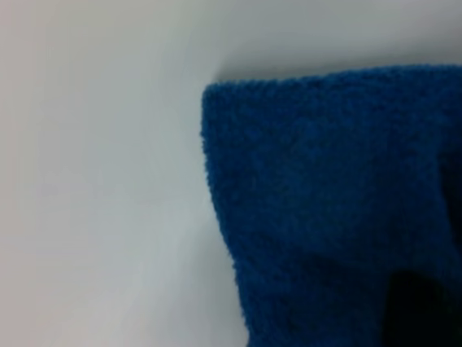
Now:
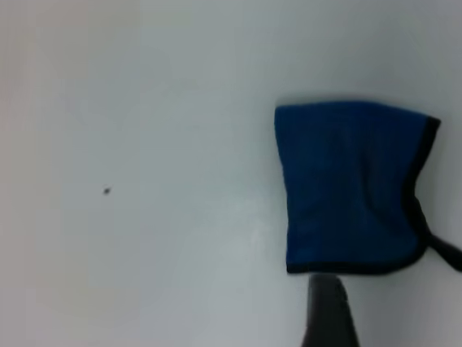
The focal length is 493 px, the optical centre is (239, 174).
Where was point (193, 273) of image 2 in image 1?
out of view
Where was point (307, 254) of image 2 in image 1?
out of view
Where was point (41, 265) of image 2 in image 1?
out of view
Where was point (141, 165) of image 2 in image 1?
out of view
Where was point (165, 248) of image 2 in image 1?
out of view
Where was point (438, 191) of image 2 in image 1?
out of view
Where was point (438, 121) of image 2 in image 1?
out of view
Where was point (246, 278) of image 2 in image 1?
out of view
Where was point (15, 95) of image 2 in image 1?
out of view
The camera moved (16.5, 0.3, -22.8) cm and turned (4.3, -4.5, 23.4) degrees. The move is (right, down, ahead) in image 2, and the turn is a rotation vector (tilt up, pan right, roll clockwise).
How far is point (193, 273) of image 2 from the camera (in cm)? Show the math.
Match in image 1: out of view, so can't triangulate
Depth ≈ 35.2 cm
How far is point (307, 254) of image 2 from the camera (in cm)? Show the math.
Match in image 1: out of view, so can't triangulate
Depth ≈ 33.7 cm
